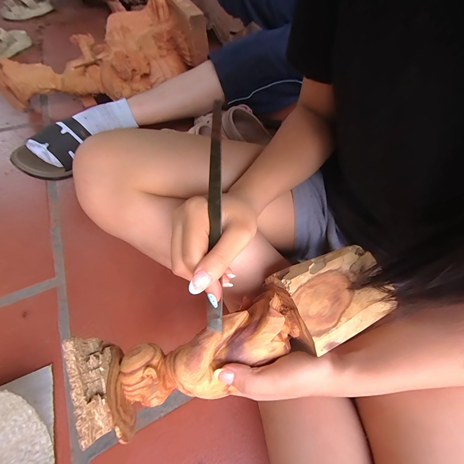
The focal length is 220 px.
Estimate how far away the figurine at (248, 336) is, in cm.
21.7
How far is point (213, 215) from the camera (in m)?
0.186
